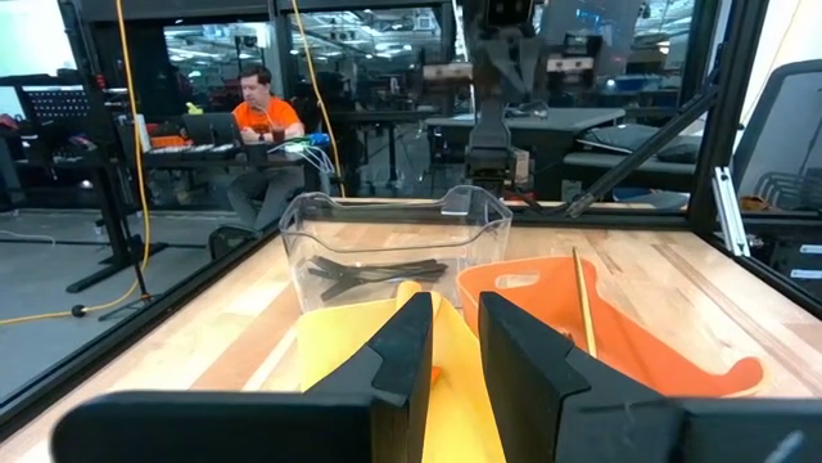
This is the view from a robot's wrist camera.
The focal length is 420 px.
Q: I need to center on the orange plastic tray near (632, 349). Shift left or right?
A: Right.
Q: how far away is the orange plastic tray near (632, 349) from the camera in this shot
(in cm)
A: 35.5 cm.
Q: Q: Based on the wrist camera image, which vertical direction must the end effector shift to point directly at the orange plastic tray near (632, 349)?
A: Down.
